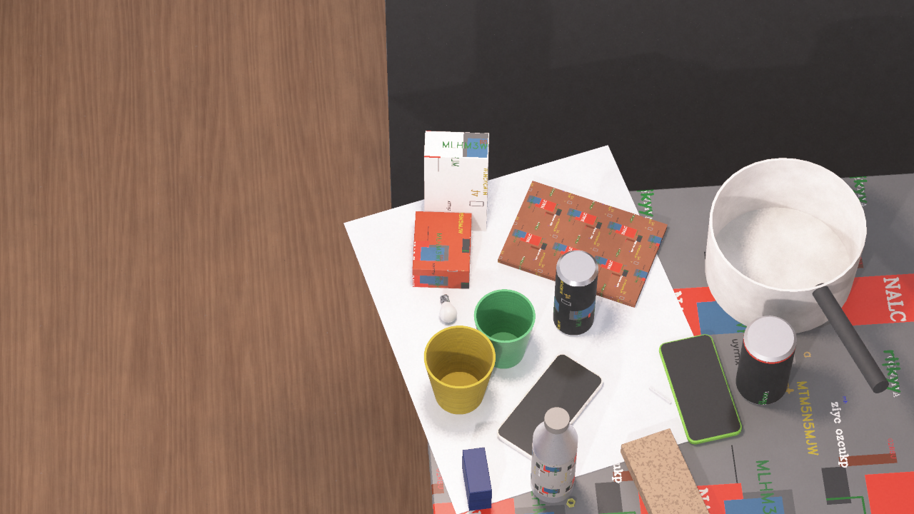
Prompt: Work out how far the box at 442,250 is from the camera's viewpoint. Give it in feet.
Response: 12.1

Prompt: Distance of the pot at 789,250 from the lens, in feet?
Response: 12.3

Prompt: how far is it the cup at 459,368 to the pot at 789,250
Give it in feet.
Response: 1.5

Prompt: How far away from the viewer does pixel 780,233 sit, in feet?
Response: 12.3

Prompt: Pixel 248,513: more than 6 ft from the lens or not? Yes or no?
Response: yes

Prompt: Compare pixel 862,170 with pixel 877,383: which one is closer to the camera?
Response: pixel 877,383

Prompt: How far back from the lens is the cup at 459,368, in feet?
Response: 11.9

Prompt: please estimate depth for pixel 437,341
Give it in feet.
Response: 11.7

